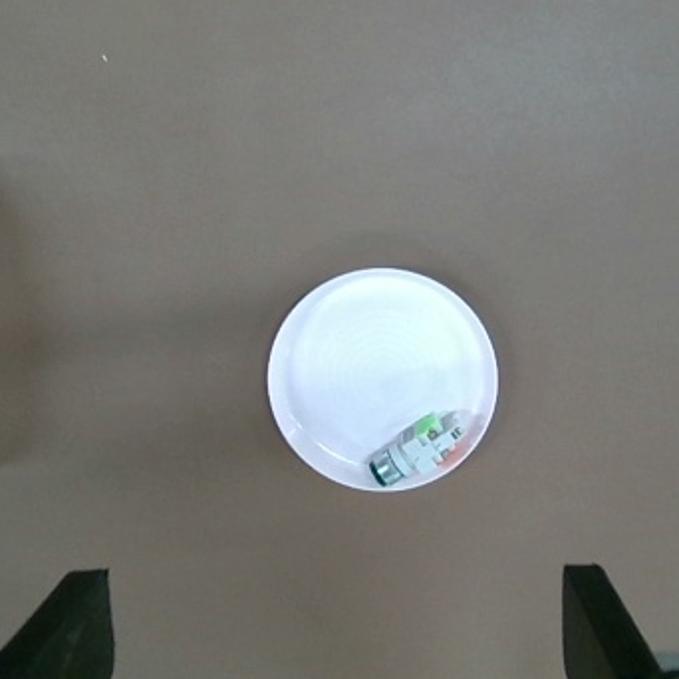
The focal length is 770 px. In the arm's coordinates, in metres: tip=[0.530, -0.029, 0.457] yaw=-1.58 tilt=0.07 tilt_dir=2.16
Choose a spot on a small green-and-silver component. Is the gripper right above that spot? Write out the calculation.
Small green-and-silver component: at (429, 439)
Going straight down, the gripper lands at: (399, 290)
Error right in the picture ~ 0.023 m
Error up in the picture ~ -0.116 m
Picture right, in the arm's axes = (cos(yaw), sin(yaw)) = (cos(-1.58), sin(-1.58)) = (-0.009, -1.000)
Picture up, in the arm's axes = (-sin(yaw), cos(yaw)) = (1.000, -0.009)
Move = error right * picture right + error up * picture up = 0.023 * (-0.009, -1.000) + (-0.116) * (1.000, -0.009) = (-0.116, -0.022) m
New position = tip + move = (0.530, -0.029) + (-0.116, -0.022) = (0.414, -0.051) m
Length of the move = sqrt((-0.116)**2 + (-0.022)**2) = 0.118 m
Lined up (within 0.02 m)? 0.118 >= 0.02, so no
